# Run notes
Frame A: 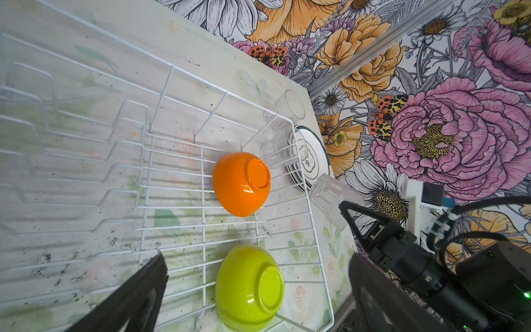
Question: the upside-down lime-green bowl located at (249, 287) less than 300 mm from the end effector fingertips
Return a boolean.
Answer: True

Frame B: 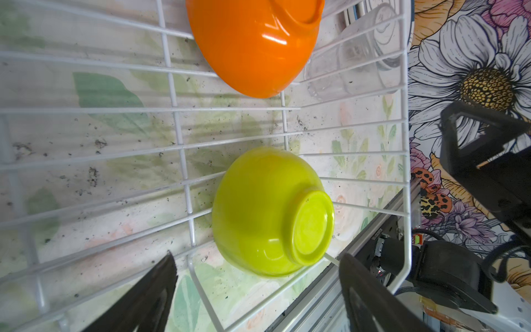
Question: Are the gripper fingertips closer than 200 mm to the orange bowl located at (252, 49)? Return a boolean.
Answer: True

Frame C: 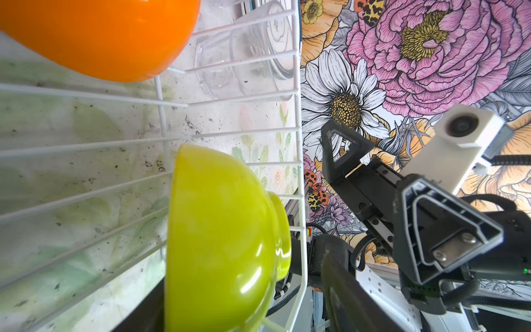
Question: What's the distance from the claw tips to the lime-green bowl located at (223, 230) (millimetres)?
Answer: 40 mm.

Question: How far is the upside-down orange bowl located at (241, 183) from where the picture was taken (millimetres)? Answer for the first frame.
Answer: 304 mm.

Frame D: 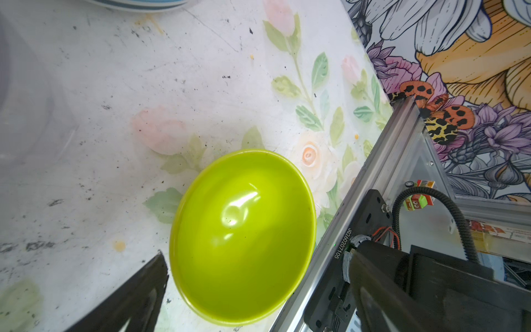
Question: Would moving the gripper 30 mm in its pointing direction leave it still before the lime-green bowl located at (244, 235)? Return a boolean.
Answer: True

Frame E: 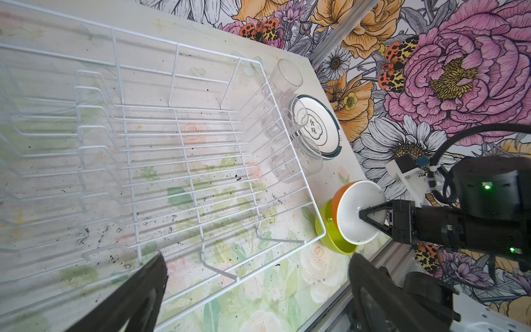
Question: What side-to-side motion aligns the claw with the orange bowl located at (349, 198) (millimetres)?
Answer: Right 182 mm.

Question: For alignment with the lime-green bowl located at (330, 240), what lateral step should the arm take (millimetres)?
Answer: Right 149 mm.

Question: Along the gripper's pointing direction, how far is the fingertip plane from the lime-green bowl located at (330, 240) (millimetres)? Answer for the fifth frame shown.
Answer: 205 mm.

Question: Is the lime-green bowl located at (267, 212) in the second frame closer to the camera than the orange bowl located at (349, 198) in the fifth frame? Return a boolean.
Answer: True

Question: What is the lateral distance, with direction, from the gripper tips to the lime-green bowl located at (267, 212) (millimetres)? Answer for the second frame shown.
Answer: Right 7 mm.

